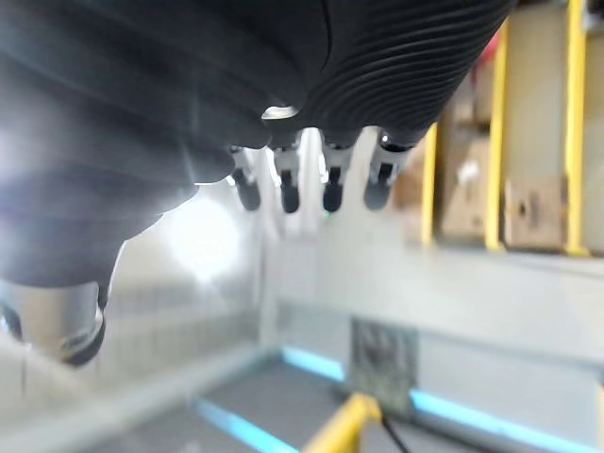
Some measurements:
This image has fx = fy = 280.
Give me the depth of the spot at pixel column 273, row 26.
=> 1.8in
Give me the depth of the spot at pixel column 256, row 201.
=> 8.0in
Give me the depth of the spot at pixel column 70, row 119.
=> 1.6in
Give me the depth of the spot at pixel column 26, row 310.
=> 3.5in
